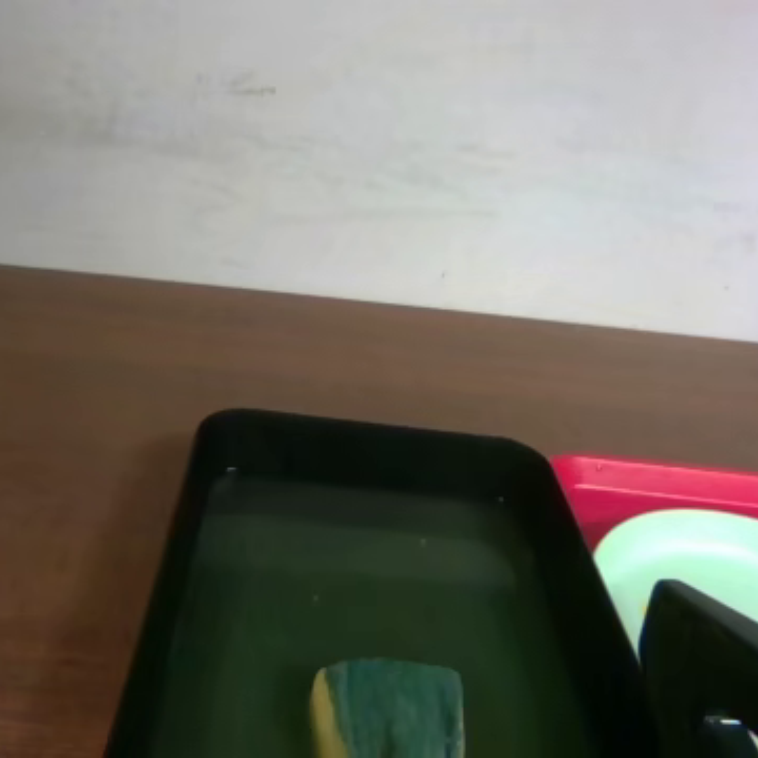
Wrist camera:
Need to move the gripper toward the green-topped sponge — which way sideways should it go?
right
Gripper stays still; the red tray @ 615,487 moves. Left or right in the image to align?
left
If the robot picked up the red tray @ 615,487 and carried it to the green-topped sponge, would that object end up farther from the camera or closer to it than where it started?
closer
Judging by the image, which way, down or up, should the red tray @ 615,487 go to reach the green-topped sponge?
down
